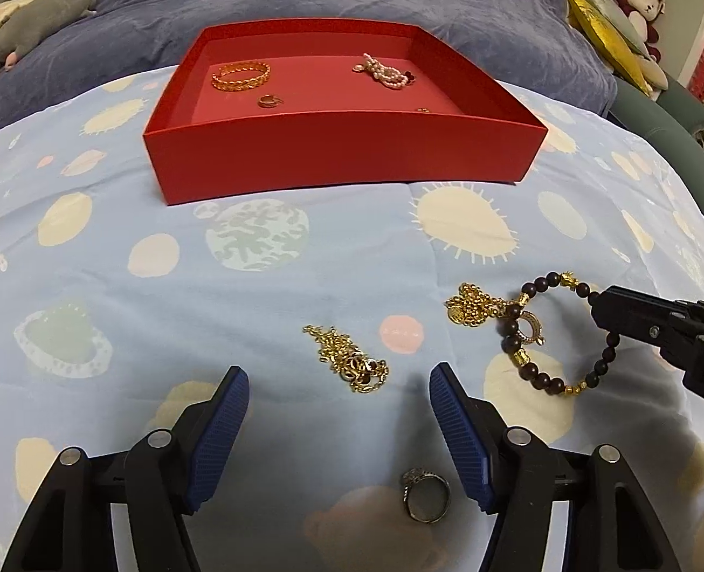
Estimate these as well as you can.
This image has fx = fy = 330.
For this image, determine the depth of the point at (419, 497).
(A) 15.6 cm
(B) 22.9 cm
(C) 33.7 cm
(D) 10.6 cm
(D) 10.6 cm
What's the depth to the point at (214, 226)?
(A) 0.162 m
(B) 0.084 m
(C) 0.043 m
(A) 0.162 m
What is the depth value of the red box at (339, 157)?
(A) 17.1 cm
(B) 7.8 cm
(A) 17.1 cm
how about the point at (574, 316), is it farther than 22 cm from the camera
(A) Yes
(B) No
(B) No
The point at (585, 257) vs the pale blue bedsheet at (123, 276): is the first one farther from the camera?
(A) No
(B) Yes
(B) Yes
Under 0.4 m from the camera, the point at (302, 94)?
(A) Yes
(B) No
(A) Yes
